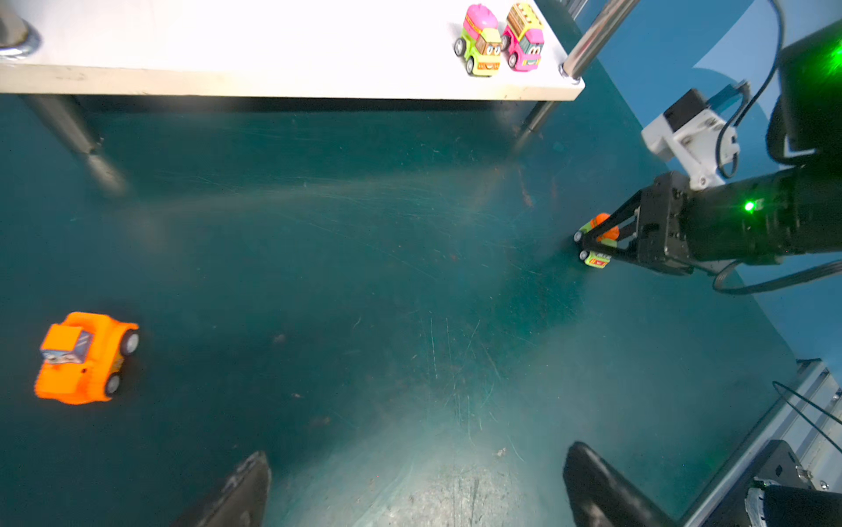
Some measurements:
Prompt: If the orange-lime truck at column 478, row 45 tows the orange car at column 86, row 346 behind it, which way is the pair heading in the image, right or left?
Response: right

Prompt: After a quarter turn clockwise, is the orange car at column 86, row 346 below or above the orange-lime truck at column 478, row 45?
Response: above

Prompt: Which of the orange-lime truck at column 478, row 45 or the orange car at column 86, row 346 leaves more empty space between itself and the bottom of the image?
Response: the orange-lime truck

